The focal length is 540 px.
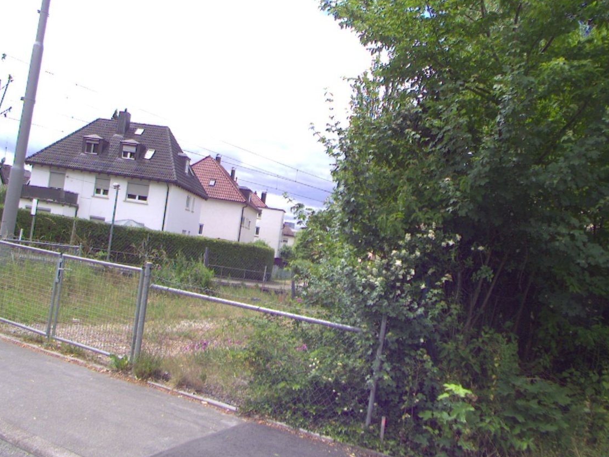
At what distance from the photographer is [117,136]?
4371 centimetres

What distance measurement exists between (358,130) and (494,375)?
2380 millimetres

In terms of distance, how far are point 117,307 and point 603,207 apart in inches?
332

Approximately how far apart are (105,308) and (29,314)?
6.01 ft

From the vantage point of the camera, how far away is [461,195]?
13.4ft

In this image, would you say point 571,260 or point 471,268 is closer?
point 571,260

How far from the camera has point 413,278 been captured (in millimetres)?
4468

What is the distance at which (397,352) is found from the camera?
4.44m

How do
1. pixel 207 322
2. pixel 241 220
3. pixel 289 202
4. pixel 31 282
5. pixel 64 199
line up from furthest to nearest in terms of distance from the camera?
pixel 241 220 → pixel 64 199 → pixel 207 322 → pixel 31 282 → pixel 289 202

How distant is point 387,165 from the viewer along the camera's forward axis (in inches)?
229

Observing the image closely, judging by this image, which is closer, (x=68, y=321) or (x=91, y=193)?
(x=68, y=321)

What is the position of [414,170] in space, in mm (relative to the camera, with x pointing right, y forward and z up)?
(927, 4665, 470)

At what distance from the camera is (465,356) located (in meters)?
4.36

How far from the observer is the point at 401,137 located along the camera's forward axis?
5.25 meters

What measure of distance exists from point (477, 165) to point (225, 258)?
98.5ft

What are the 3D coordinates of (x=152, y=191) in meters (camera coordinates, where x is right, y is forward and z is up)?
(-11.45, 40.03, 2.66)

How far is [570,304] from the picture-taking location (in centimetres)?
470

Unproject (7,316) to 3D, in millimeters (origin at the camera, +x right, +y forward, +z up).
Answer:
(-4297, 7476, -1224)

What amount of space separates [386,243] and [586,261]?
1585 mm

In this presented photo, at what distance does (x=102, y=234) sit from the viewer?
2849cm

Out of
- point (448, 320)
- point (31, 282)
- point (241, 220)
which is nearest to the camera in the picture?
point (448, 320)

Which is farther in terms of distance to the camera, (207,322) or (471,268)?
(207,322)

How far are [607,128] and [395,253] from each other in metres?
1.68
